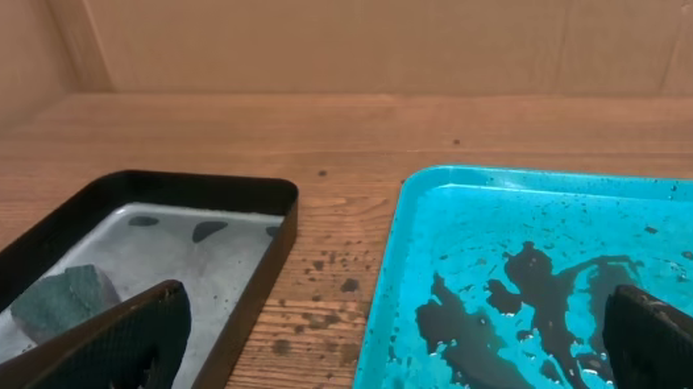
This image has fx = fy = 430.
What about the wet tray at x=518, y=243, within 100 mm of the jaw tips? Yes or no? No
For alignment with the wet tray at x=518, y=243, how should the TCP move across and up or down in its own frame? Right: 96 mm; down: 141 mm
